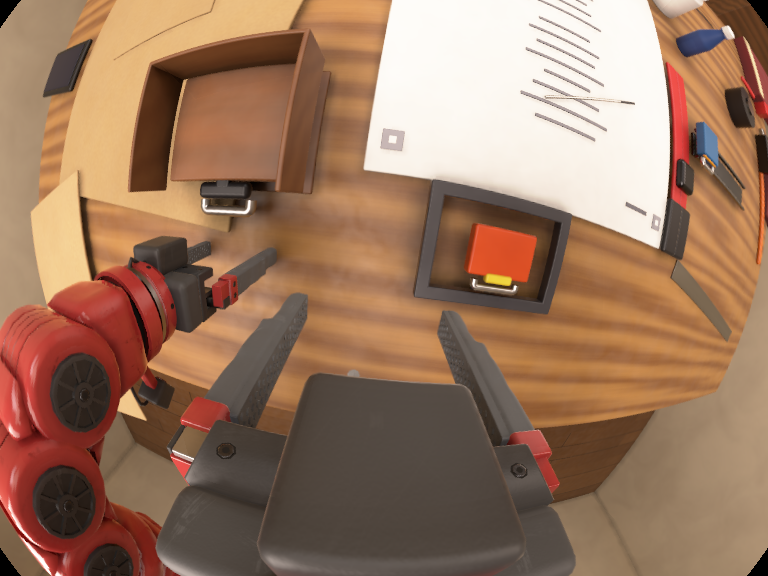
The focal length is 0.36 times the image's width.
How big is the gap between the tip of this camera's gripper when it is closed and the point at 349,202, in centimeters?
15.6

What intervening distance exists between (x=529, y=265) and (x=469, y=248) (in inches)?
2.65

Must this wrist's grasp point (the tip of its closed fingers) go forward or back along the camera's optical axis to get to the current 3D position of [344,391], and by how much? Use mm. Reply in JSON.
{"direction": "back", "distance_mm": 124}

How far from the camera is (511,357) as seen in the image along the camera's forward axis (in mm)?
331

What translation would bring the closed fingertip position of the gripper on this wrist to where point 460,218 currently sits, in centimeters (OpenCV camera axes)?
(8.7, -9.0, 11.4)

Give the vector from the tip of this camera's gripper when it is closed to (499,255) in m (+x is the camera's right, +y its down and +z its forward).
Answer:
(0.120, -0.048, 0.091)

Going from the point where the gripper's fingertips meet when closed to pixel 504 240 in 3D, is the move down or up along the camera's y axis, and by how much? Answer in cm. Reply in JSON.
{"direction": "up", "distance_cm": 6.3}

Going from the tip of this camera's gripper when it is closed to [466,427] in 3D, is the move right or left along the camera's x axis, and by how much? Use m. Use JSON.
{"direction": "right", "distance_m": 0.019}

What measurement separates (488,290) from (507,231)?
0.06m

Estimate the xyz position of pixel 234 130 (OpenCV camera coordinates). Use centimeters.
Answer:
(-14.3, -15.1, 21.1)

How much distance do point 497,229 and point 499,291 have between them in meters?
0.06

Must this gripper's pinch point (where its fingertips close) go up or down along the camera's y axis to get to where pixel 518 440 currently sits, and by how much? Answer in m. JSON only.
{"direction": "down", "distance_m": 0.031}

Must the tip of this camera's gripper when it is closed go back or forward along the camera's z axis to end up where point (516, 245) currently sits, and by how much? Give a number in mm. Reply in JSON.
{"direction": "forward", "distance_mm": 87}

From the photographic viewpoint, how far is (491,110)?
23.8cm

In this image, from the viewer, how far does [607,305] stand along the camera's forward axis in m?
0.31

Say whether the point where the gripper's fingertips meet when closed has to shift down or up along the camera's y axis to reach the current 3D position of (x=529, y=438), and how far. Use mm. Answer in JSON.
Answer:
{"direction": "down", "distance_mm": 31}

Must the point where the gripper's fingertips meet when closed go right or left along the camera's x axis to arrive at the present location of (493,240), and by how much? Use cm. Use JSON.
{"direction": "right", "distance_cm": 11.2}

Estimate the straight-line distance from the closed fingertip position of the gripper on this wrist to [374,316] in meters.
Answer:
0.15

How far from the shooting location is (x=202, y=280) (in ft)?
0.57

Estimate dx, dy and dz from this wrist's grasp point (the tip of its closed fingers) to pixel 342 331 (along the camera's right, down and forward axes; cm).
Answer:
(-4.3, 3.5, 15.5)
